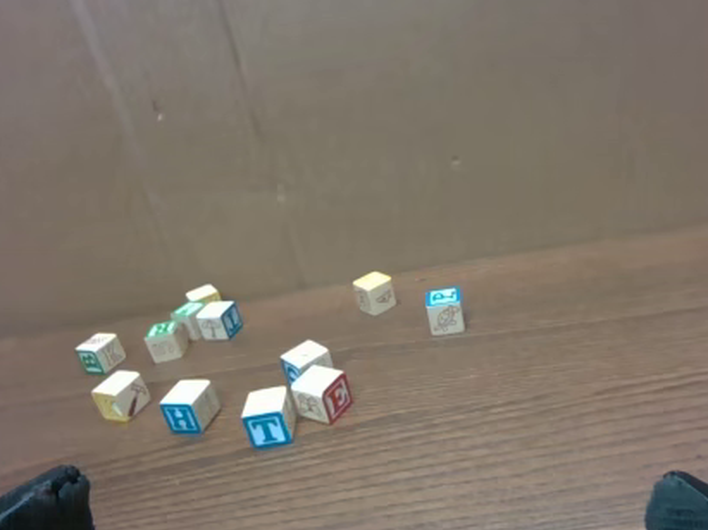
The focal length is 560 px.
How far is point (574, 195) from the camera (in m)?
0.59
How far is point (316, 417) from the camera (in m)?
0.42
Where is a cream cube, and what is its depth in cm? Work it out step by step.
Location: (121, 394)
Edge pixels: (101, 410), (142, 382)
Span in the image = sqrt((142 - 101)**2 + (410 - 382)**2) = 50 px
True span ~ 4.0 cm
Depth = focal length * true span / span in the image = 560 * 4.0 / 50 = 44.8 cm
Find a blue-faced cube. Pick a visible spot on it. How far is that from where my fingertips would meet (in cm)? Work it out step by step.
Where the fingertips would meet: pixel (381, 502), depth ~ 9.5 cm
Blue-faced cube: pixel (267, 412), depth ~ 39.4 cm
Ahead = object depth - fingertip depth = 39.4 - 9.5 = 29.9 cm
Right of the fingertips ~ -8.1 cm
Down from the fingertips ~ 4.6 cm
Straight-line distance = sqrt(ahead**2 + right**2 + down**2) = sqrt(29.9**2 + (-8.1)**2 + 4.6**2) = 31.3 cm
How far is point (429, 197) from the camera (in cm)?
60.1
